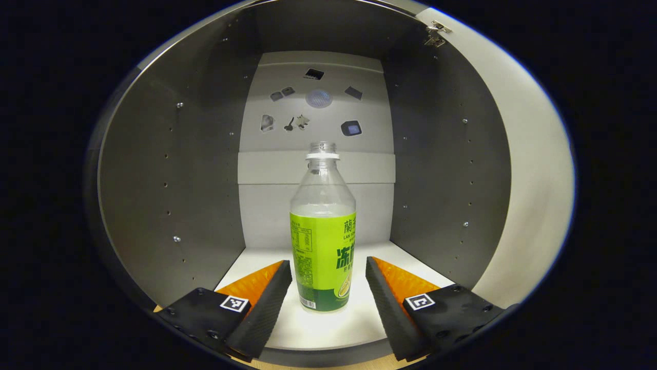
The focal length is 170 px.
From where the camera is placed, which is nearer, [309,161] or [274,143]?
[309,161]

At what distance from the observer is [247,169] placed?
31.1 centimetres

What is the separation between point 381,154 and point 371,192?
0.316 feet

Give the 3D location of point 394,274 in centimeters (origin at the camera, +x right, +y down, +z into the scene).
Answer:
(5.4, 8.0, 10.4)

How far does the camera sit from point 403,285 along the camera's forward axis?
0.282 ft

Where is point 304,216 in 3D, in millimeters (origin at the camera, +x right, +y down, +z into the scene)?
(-18, 28, 127)

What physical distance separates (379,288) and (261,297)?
8.4cm

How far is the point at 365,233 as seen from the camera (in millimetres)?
352

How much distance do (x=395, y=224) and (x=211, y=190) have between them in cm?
36.5

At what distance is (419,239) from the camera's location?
254mm

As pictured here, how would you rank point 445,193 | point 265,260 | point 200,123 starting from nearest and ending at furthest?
1. point 200,123
2. point 445,193
3. point 265,260

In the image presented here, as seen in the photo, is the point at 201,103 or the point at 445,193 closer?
the point at 201,103

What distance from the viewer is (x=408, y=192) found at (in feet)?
0.973

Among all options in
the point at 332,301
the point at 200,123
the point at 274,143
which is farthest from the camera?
the point at 274,143

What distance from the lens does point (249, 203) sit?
31.8 cm

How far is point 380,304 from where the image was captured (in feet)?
0.268

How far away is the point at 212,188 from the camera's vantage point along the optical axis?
0.207 metres

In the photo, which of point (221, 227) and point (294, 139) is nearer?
point (221, 227)

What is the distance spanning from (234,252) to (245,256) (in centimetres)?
3.1

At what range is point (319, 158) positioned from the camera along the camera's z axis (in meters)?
0.146

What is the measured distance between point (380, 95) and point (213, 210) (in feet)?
1.514

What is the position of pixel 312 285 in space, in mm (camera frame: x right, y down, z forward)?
(-14, 108, 129)

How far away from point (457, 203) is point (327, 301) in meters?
0.217
